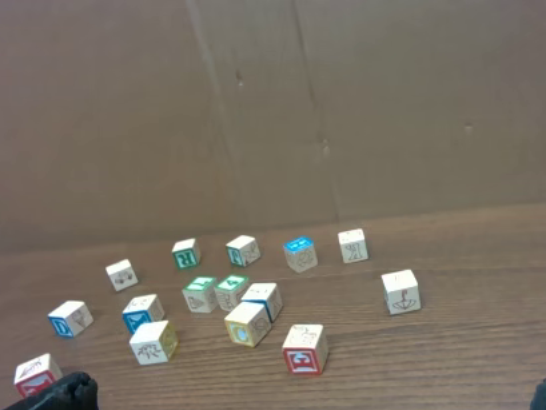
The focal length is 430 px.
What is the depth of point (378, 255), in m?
0.538
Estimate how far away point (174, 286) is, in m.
0.575
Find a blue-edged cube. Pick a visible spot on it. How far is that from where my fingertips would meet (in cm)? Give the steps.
Where the fingertips would meet: pixel (325, 397), depth ~ 9.5 cm
Blue-edged cube: pixel (144, 311), depth ~ 47.4 cm
Ahead = object depth - fingertip depth = 47.4 - 9.5 = 37.9 cm
Right of the fingertips ~ -19.8 cm
Down from the fingertips ~ 4.5 cm
Distance = sqrt(ahead**2 + right**2 + down**2) = sqrt(37.9**2 + (-19.8)**2 + 4.5**2) = 43.0 cm
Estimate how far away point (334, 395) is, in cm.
34.4
